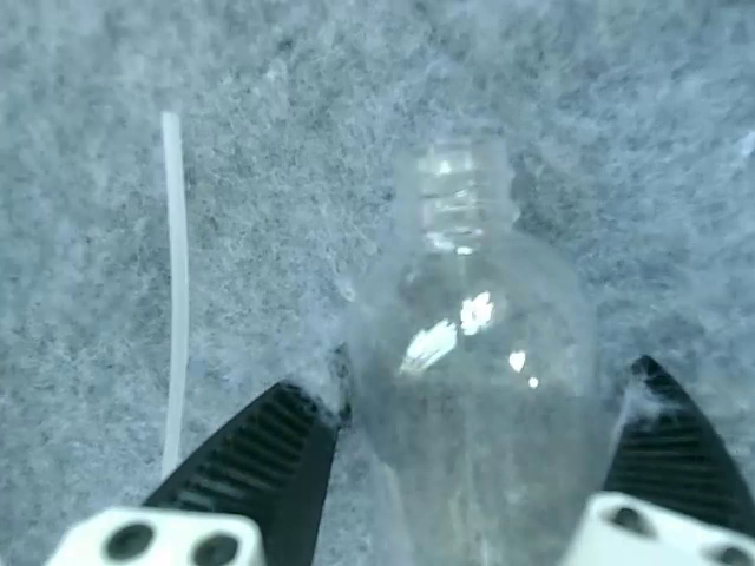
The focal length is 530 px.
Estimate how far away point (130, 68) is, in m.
0.104
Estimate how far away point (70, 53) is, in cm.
10.4
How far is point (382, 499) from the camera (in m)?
0.125
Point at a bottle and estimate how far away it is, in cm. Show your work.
Pixel: (478, 413)
Edge pixels: (355, 370), (594, 342)
Span in pixels = √((594 − 355)² + (370 − 342)²) = 241 px
Real span ≈ 4.9 cm
Distance = focal length × real span ÷ span in pixels = 530 × 4.9 ÷ 241 = 10.8 cm
